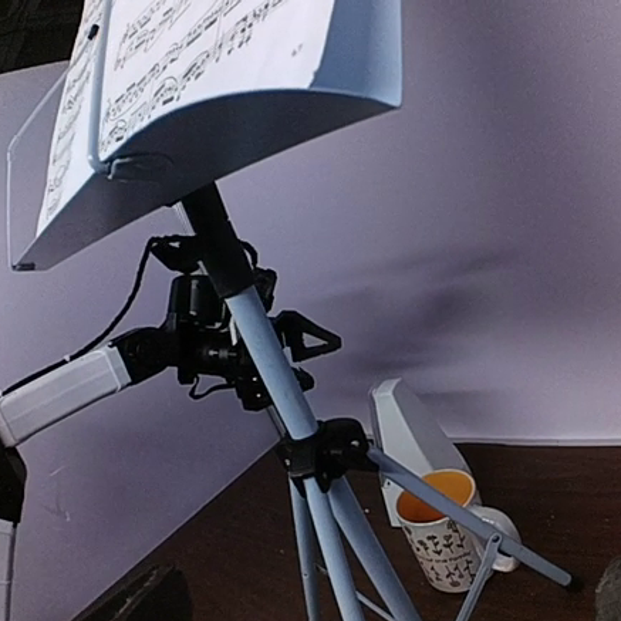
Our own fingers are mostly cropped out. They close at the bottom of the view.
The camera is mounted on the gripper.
the mug left or right of hand = Right.
gripper move toward the page located at (x=179, y=53) = Left by 7.5 cm; up by 12.4 cm; forward by 10.8 cm.
the stand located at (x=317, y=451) lateral offset from the fingertips = Left by 4.2 cm.
approach-axis distance from fingertips to the mug = 26.5 cm.
